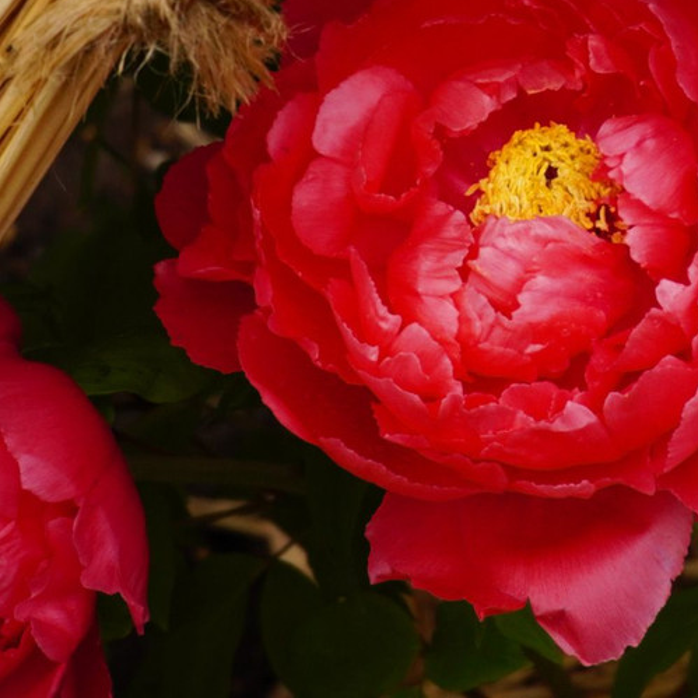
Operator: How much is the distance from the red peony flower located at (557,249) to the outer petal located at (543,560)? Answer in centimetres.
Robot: Best guess: 8 cm.
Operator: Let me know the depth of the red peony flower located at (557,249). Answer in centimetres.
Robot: It's roughly 51 cm from the lens.
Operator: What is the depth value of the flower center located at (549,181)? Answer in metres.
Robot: 0.54 m from the camera.
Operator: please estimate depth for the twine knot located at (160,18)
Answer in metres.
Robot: I'd say 0.43 m.
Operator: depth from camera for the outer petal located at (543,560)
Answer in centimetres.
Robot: 48 cm or so.
